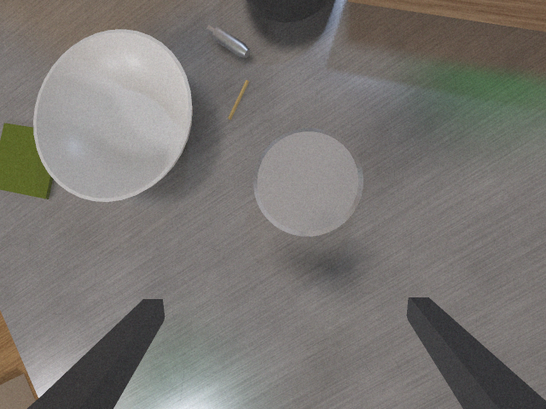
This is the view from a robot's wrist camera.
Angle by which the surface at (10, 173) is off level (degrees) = 0°
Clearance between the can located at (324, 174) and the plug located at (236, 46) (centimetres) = 8.9 centimetres
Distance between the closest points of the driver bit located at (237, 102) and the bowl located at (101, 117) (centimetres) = 3.4 centimetres
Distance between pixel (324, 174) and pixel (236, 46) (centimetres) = 14.5 centimetres
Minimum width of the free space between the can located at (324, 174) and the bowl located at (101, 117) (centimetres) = 6.1 centimetres
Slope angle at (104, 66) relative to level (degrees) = 47°
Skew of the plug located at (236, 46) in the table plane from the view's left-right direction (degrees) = 37°
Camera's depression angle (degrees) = 79°
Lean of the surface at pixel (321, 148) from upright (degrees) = 90°
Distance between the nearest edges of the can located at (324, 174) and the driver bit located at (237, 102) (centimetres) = 5.3 centimetres
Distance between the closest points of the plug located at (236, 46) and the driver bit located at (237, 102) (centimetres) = 2.0 centimetres
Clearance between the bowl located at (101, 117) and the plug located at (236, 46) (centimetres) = 4.6 centimetres
